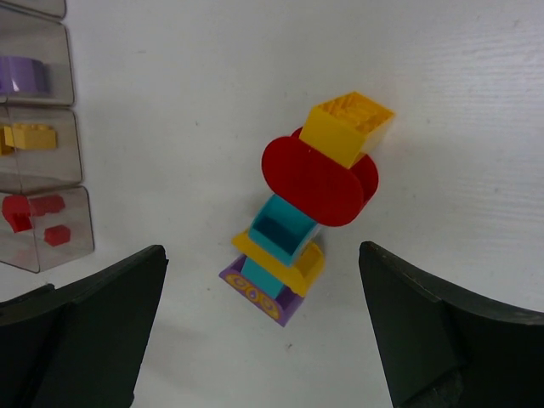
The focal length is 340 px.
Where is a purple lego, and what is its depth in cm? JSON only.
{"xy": [23, 76], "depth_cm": 30.6}
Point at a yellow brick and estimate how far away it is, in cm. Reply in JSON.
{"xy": [344, 127], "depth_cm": 16.4}
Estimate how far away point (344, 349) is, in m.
0.261
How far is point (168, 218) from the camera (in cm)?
31.1
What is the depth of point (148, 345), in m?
0.364
